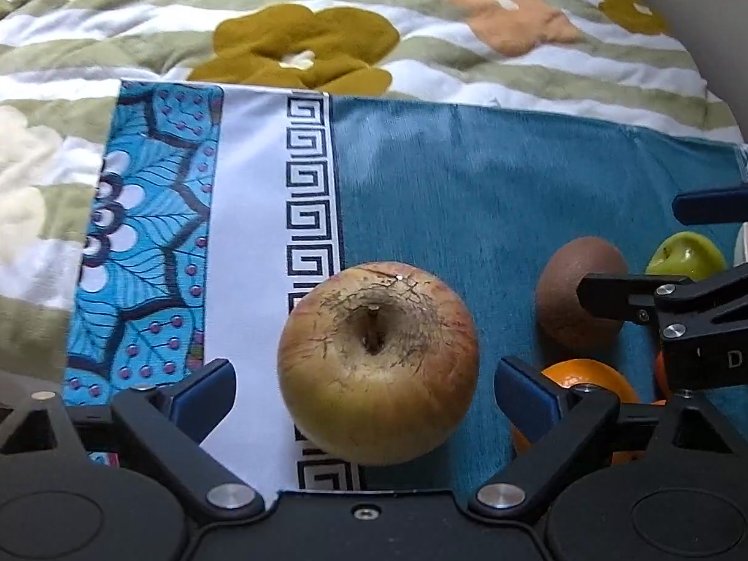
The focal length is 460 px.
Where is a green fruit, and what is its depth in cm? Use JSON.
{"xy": [689, 254], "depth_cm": 20.9}
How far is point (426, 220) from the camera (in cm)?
24.2
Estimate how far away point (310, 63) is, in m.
0.563
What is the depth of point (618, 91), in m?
0.659
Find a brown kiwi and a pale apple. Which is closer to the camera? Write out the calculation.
Brown kiwi: pixel (580, 257), depth ~ 21.0 cm
Pale apple: pixel (379, 354), depth ~ 13.5 cm
Comparison: 13.5 < 21.0
Answer: pale apple
